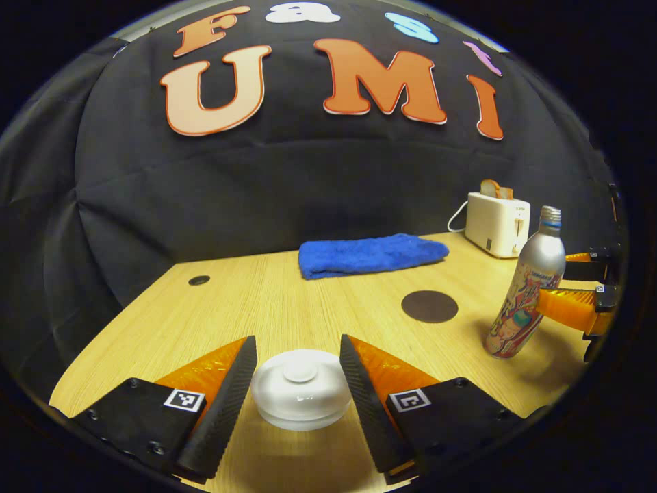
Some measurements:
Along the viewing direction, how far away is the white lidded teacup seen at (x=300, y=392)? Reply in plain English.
Roughly 0.119 meters from the viewpoint.
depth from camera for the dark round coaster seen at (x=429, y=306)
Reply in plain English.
0.316 meters, roughly.
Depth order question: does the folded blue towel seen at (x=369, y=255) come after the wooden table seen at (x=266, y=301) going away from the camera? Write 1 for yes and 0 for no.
1
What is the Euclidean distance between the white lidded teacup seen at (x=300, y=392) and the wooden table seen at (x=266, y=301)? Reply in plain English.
My estimate is 0.270 meters.
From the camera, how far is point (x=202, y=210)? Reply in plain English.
Somewhere near 0.486 meters.
